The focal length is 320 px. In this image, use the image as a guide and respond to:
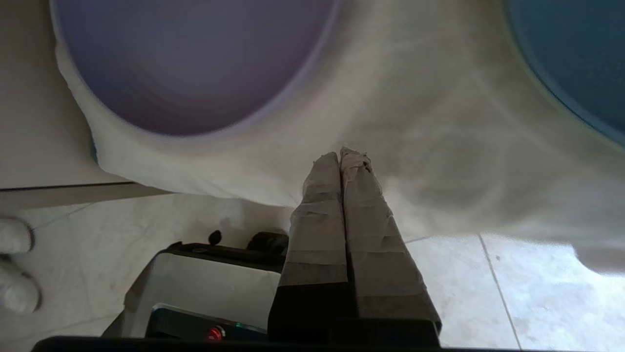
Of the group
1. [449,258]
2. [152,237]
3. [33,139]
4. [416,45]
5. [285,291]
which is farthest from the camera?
[152,237]

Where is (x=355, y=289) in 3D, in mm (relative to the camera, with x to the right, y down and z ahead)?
(10, 26, 75)

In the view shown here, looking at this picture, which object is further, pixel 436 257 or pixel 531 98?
pixel 436 257

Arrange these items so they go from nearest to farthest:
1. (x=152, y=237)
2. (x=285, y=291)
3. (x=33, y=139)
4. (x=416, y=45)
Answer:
(x=285, y=291) → (x=416, y=45) → (x=33, y=139) → (x=152, y=237)

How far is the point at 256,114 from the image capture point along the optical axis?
0.589ft

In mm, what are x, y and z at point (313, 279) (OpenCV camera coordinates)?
(0, 25, 78)

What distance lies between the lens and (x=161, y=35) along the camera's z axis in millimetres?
217

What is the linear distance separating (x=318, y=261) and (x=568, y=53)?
137mm

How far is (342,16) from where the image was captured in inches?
6.84

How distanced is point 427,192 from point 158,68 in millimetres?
196

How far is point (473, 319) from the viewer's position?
59.6 cm

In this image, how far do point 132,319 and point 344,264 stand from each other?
63.7 centimetres

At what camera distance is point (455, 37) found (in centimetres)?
15.4

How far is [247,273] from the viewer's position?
478 mm

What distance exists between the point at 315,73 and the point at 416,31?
0.192ft

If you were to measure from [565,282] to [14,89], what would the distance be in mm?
758

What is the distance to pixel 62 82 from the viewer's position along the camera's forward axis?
0.25 m

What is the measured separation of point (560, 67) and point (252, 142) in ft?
0.52

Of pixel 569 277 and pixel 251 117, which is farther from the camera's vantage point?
pixel 569 277

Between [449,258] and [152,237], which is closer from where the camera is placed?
[449,258]

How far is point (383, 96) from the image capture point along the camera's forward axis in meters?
0.17

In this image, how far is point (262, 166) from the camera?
20.0cm

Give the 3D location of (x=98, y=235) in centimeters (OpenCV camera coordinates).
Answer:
(-64.9, 17.4, 94.7)
